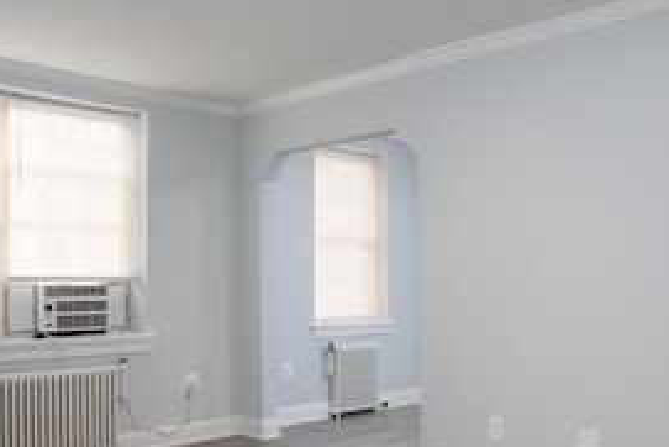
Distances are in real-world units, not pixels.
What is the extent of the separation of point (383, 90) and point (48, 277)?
2681 mm

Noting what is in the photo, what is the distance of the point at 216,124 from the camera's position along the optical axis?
6.35 m

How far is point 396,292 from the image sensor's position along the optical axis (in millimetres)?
7763

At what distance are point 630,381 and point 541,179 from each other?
4.08 ft

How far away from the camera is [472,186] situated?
4695mm

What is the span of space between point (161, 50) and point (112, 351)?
2.17 metres

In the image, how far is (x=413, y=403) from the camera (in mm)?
7740

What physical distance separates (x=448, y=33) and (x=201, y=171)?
2493 millimetres

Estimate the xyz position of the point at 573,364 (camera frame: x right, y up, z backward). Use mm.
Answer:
(1341, -792, -4122)

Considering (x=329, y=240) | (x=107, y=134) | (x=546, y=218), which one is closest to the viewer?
(x=546, y=218)

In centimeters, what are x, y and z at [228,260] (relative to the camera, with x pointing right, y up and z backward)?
(-87, -33, -636)

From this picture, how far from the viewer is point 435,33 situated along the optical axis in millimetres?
4565

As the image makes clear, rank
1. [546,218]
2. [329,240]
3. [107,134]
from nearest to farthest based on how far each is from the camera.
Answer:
[546,218]
[107,134]
[329,240]

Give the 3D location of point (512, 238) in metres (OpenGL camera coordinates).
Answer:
(1.06, -0.10, -4.46)

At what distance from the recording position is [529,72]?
447 centimetres

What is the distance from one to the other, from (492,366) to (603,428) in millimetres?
777

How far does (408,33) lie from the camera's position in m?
4.56

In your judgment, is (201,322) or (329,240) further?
(329,240)

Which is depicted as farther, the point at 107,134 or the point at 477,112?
the point at 107,134

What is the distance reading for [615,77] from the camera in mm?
4095

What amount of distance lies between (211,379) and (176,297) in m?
0.74

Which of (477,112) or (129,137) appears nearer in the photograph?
(477,112)

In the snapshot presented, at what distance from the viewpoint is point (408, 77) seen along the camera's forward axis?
5119mm
